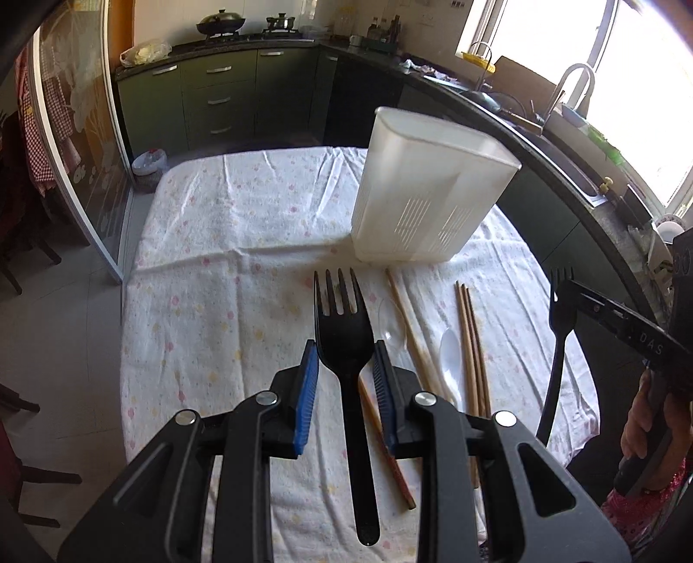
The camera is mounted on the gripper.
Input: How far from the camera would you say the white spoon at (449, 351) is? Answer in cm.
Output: 25.5
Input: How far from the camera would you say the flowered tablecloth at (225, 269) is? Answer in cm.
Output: 26.3
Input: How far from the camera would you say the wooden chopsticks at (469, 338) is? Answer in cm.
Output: 26.5
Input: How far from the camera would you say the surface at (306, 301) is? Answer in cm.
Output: 26.1
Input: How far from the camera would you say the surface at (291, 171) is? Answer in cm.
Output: 38.0
